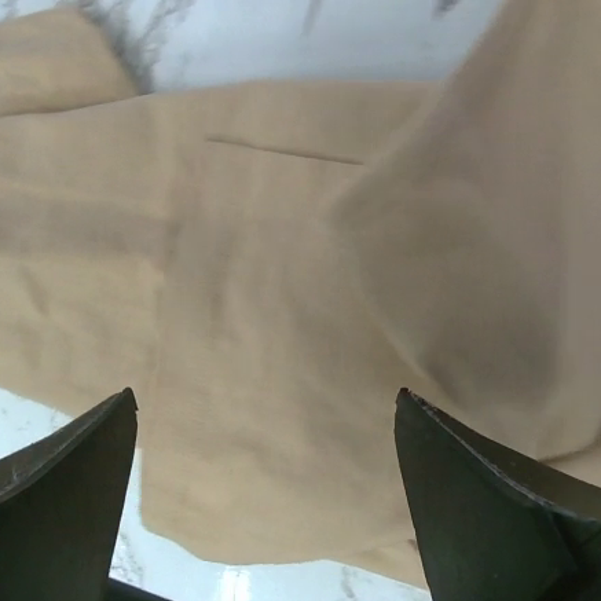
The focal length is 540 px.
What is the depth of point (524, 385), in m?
0.18
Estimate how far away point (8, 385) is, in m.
0.25
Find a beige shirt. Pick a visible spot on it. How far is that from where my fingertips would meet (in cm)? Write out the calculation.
Where the fingertips would meet: pixel (264, 406), depth ≈ 14.9 cm
Beige shirt: pixel (266, 257), depth ≈ 21.7 cm
Ahead = object depth - fingertip depth = 21.7 - 14.9 = 6.8 cm
Right of the fingertips ≈ 0.0 cm
Down from the fingertips ≈ -5.0 cm
Total distance = √(ahead² + right² + down²) = √(6.8² + 0.0² + (-5.0)²) = 8.4 cm
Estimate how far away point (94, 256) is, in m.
0.23
